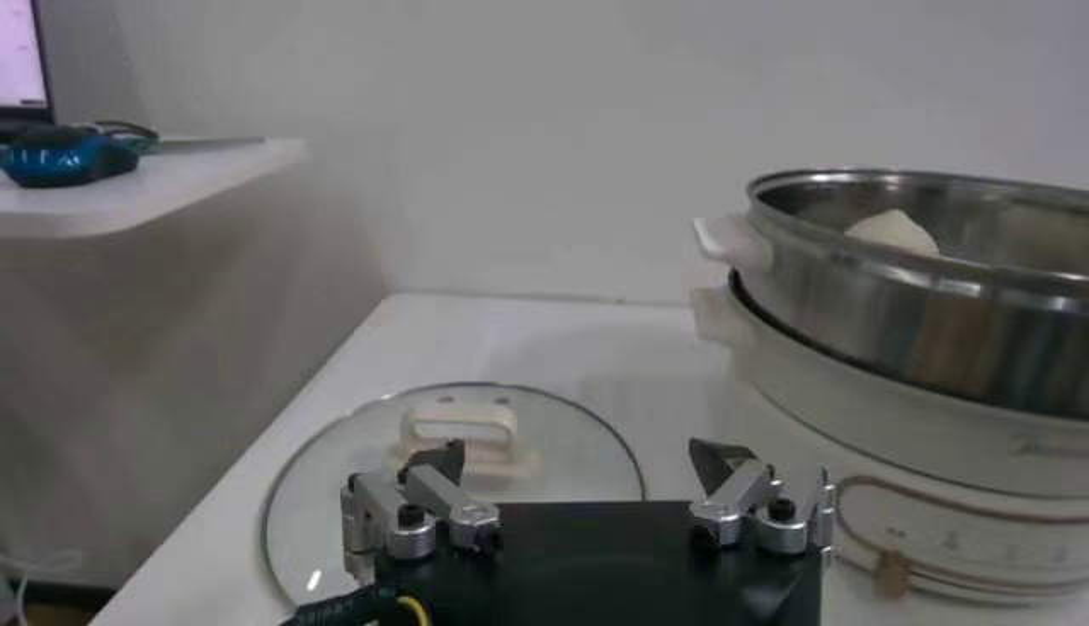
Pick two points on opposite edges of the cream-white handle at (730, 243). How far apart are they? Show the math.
Physical span ≈ 4.5 cm
Opposite edges: (698, 243), (768, 243)
Span in the image = 768 − 698 = 70 px
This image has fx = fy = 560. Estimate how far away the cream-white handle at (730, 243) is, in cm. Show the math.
Distance = focal length × physical span / span in the image = 560 × 4.5 / 70 = 36.0 cm
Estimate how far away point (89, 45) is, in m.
0.677
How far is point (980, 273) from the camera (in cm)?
26.7
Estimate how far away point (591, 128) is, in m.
0.676
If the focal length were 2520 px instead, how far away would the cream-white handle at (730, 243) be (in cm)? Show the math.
Distance = focal length × physical span / span in the image = 2520 × 4.5 / 70 = 162.0 cm
